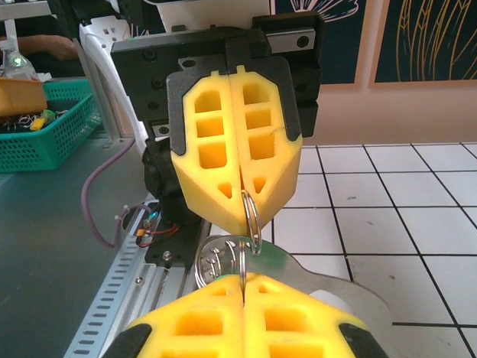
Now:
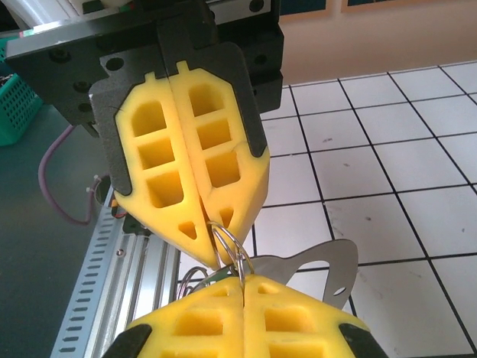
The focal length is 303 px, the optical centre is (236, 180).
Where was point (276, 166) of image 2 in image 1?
[300, 215]
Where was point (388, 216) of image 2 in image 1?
[413, 277]
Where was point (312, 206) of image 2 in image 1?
[334, 258]
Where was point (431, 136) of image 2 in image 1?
[455, 205]
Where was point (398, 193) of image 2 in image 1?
[423, 256]
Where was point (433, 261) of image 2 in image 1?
[462, 329]
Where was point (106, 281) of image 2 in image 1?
[121, 307]
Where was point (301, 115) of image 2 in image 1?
[326, 173]
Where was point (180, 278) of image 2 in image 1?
hidden
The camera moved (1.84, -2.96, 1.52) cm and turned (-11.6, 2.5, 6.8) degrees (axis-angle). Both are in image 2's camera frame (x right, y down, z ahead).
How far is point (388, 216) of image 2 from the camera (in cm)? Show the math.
In image 1: (413, 277)
Lens distortion: small
Corrected for the turn = (413, 277) rotated by (11.6, -2.5, -6.8) degrees = (396, 192)
Shift in y = 192 - 216 = -24 px
Pixels from centre = 192 - 180 = 12 px
Depth = (focal length * move down - pixels from centre * move ahead) / shift = (303 * (-2.96) - 12 * 1.52) / (-24) = (-896.88 - 18.24) / (-24) = -915.12 / (-24) = 38.1 cm
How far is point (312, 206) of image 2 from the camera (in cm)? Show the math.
In image 1: (334, 258)
Lens distortion: small
Corrected for the turn = (334, 258) rotated by (11.6, -2.5, -6.8) degrees = (322, 184)
Shift in y = 184 - 206 = -22 px
Pixels from centre = 184 - 180 = 4 px
Depth = (focal length * move down - pixels from centre * move ahead) / shift = (303 * (-2.96) - 4 * 1.52) / (-22) = (-896.88 - 6.08) / (-22) = -902.96 / (-22) = 41.0 cm
